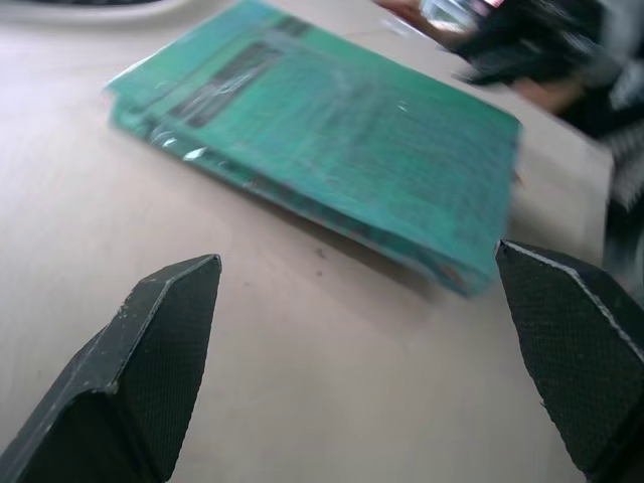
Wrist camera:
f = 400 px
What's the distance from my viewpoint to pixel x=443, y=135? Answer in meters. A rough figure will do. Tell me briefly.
Pixel x=443, y=135 appears at a camera distance of 0.27 meters.
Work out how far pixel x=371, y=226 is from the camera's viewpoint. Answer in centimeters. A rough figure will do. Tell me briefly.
The distance from the camera to pixel x=371, y=226 is 21 centimeters.
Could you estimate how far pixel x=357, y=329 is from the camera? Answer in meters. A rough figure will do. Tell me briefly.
Looking through the camera, pixel x=357, y=329 is about 0.20 meters away.
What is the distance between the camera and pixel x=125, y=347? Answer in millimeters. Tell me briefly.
In camera coordinates, pixel x=125, y=347 has a depth of 61 millimeters.
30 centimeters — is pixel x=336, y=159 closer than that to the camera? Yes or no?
yes
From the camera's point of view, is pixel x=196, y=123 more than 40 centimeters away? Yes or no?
no
